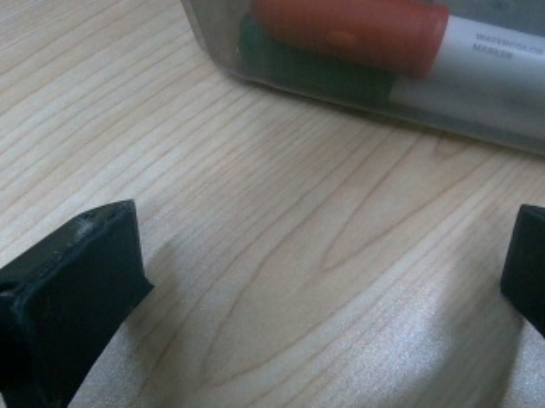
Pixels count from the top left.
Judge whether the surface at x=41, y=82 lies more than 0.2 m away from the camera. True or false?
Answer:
False
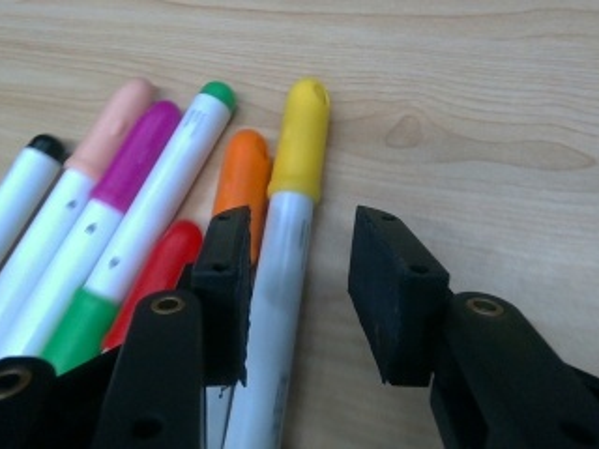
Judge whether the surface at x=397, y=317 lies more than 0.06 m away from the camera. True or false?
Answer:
True
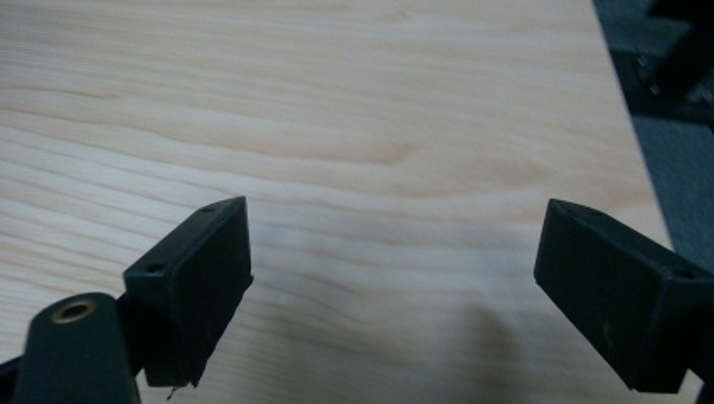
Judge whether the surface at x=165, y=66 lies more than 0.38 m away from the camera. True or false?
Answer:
False
